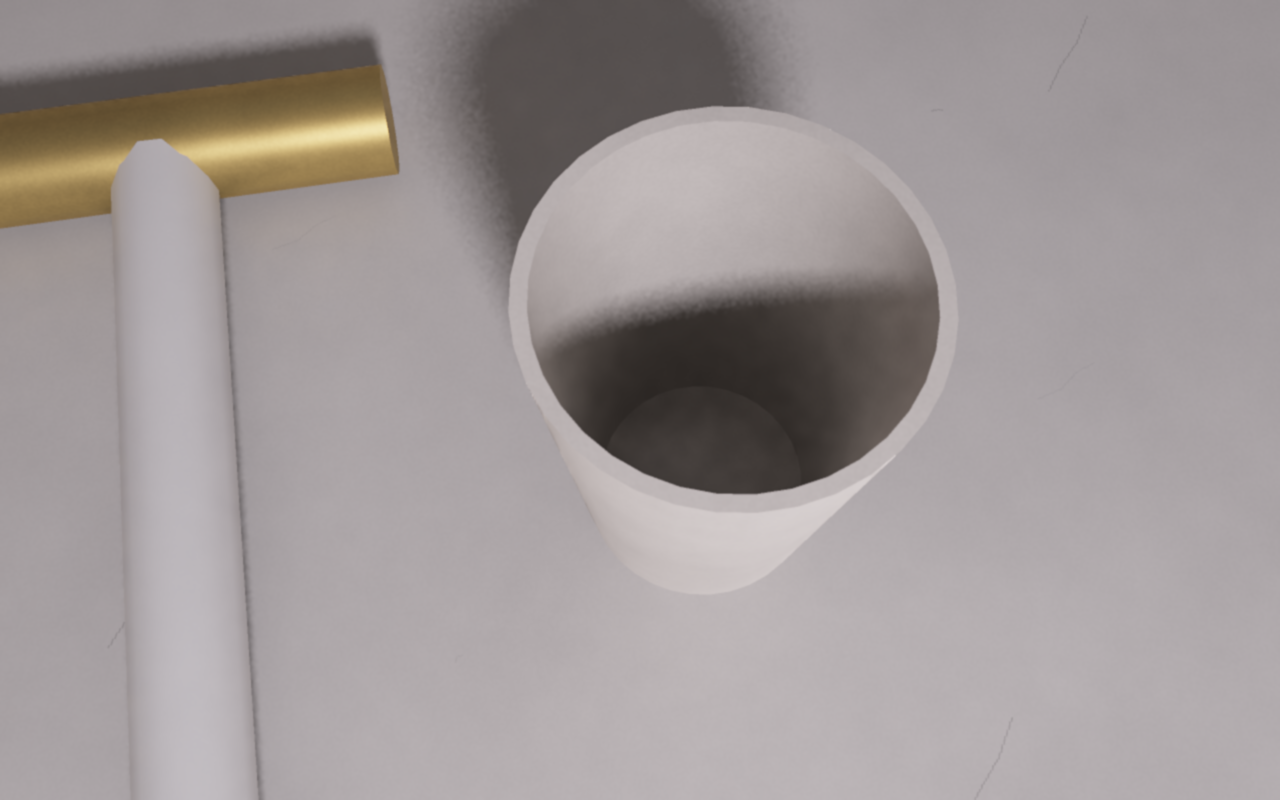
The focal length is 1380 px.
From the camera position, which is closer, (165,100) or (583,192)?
(583,192)

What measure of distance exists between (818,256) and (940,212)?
0.094 m

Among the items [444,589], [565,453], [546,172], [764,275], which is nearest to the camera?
[565,453]

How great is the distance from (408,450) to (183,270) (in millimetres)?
65

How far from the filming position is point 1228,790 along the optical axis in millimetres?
297

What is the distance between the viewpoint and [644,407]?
32.4 centimetres

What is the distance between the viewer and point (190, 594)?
28.5 centimetres

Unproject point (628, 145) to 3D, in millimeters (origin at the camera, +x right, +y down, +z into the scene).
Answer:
(-2, -44, 239)

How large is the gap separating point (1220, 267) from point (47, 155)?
0.932 feet

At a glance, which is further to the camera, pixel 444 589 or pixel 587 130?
pixel 587 130

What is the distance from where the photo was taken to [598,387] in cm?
29.6

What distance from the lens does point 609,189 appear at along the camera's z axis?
24.6cm

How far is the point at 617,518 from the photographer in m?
0.253

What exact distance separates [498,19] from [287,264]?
0.088 m

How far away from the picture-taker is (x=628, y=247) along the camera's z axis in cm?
26.6

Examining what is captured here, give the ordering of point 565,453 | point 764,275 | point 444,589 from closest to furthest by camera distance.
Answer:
point 565,453 < point 764,275 < point 444,589

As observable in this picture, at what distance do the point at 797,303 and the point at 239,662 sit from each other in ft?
0.449

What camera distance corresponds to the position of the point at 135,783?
0.900 ft

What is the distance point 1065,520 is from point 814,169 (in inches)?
4.74

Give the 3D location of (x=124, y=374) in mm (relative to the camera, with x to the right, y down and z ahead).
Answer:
(-114, -6, 305)

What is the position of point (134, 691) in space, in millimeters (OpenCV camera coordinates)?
(-102, 59, 280)

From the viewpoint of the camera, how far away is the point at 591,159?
0.781ft
